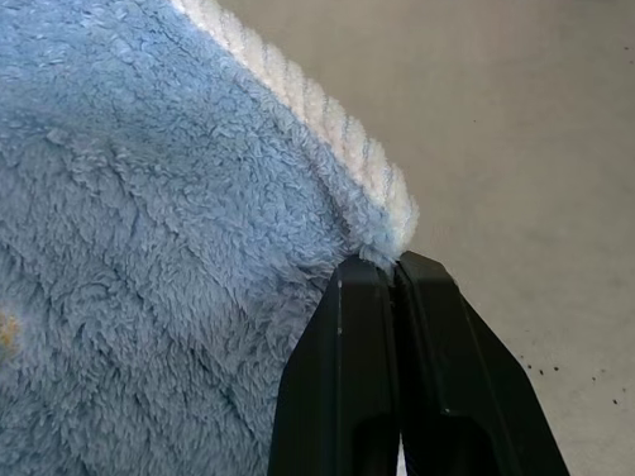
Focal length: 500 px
Prompt: Depth reading at point (x=137, y=56)?
a) 54 mm
b) 28 mm
c) 104 mm
Response: c)

Prompt: Point (x=485, y=341) and point (x=14, y=198): which one is nearer to the camera?
a) point (x=14, y=198)
b) point (x=485, y=341)
Response: b)

Prompt: Check whether the distance from the camera to point (x=149, y=122) exceeds 200 mm.
a) Yes
b) No
Response: b)

Prompt: please estimate depth for point (x=166, y=58)
a) 373 mm
b) 197 mm
c) 104 mm
Response: c)

